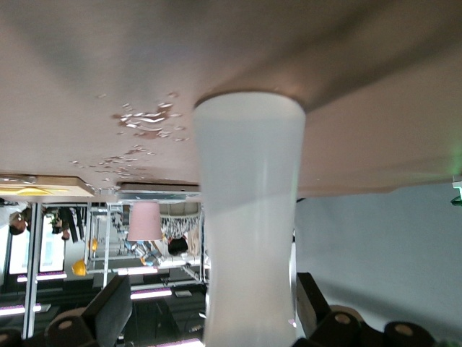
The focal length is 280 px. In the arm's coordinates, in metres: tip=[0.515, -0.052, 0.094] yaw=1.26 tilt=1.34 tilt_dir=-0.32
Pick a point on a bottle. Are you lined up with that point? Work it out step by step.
Bottle: at (249, 216)
Where the gripper would land if lowered straight down: (214, 276)
Gap right in the picture ≈ 0.019 m
Gap up in the picture ≈ 0.018 m
Picture right, in the arm's axes = (cos(yaw), sin(yaw)) = (cos(1.26), sin(1.26)) = (0.306, 0.952)
Picture up, in the arm's axes = (-sin(yaw), cos(yaw)) = (-0.952, 0.306)
Move = gap right * picture right + gap up * picture up = 0.019 * (0.306, 0.952) + 0.018 * (-0.952, 0.306) = (-0.011, 0.024) m
Goal = tip + move = (0.515, -0.052) + (-0.011, 0.024) = (0.504, -0.028) m
Length of the move = sqrt((-0.011)^2 + 0.024^2) = 0.026 m
Lined up (within 0.02 m)? 0.026 >= 0.02, so no
